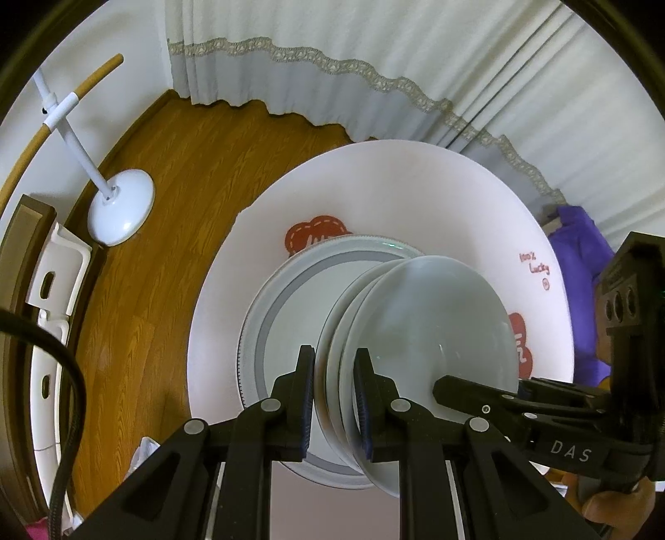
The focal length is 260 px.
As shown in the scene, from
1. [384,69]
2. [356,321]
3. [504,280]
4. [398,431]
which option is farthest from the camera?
[384,69]

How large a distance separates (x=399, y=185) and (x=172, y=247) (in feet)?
3.186

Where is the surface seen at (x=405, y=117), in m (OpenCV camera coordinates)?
(0.341, -0.780, 0.963)

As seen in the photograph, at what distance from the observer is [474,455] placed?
2.03 inches

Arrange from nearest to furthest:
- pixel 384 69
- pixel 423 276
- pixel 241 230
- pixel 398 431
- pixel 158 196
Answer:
pixel 398 431
pixel 423 276
pixel 241 230
pixel 384 69
pixel 158 196

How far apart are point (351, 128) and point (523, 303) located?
3.846 feet

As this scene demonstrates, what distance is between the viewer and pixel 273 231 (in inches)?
11.01

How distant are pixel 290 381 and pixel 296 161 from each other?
123.9 cm

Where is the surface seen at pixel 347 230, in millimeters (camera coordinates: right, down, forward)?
(20, -68, 301)

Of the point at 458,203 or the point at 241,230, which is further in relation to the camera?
the point at 458,203

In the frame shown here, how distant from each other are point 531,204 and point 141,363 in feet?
6.886

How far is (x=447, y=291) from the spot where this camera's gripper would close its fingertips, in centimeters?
7.7

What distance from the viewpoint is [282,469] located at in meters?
0.234

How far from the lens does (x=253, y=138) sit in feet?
3.667

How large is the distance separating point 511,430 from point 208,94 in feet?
5.329

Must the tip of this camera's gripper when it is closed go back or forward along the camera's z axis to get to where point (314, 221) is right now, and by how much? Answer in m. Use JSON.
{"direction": "forward", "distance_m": 0.162}

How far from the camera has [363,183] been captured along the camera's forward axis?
1.040 feet

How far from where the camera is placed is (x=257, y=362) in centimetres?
17.0

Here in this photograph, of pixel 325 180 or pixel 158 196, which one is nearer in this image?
pixel 325 180

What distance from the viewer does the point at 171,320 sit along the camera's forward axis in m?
0.870

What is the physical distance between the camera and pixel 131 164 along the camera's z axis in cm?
93.5

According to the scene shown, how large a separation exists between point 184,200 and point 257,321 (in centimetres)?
109.9

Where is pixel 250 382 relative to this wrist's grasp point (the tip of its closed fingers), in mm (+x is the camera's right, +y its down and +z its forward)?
(-55, 31, 35)

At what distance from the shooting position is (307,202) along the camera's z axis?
0.297 m

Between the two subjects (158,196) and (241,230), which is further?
(158,196)

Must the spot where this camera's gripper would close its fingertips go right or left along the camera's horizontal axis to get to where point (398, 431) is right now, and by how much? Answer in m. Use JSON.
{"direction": "right", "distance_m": 0.021}

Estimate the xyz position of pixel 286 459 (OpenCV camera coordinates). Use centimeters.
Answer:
(-1.4, 5.3, 6.6)
